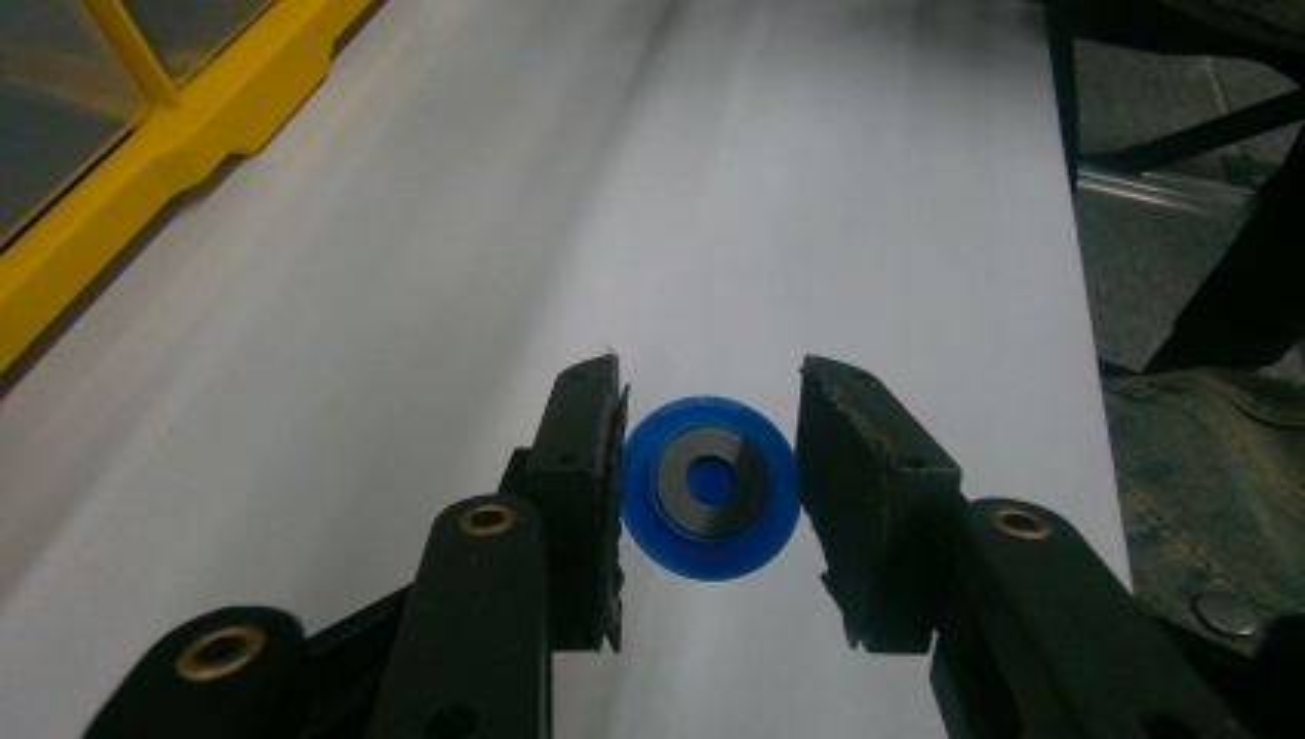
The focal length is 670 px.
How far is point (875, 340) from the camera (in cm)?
21.2
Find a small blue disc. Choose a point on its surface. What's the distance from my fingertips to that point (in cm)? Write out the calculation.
Where the fingertips would meet: at (709, 414), depth ≈ 11.4 cm
Small blue disc: at (709, 469), depth ≈ 8.8 cm
Ahead = object depth - fingertip depth = 8.8 - 11.4 = -2.6 cm
Right of the fingertips ≈ -0.2 cm
Down from the fingertips ≈ 0.6 cm
Distance = √(ahead² + right² + down²) = √((-2.6)² + (-0.2)² + 0.6²) = 2.7 cm
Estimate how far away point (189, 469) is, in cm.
17.5
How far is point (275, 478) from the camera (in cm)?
17.5
